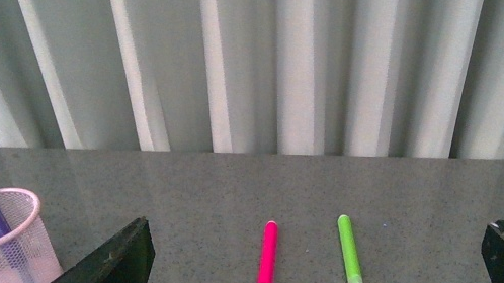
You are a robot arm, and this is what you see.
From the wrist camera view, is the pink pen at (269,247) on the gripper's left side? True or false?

True

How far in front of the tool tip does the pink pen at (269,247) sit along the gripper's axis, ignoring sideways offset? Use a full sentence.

The along-axis distance from the fingertips to the pink pen at (269,247) works out to 25.8 cm.

